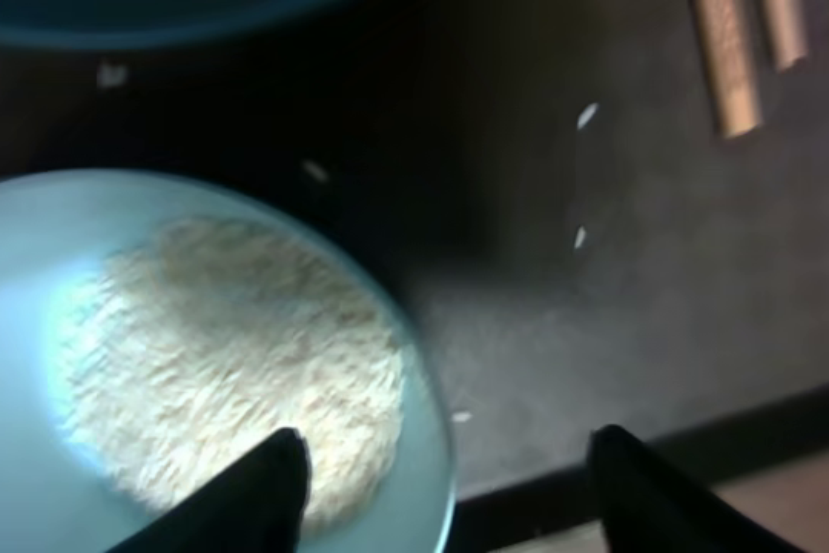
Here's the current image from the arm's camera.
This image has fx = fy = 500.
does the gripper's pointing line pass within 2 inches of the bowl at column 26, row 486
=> nope
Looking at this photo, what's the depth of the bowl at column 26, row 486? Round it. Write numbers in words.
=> five inches
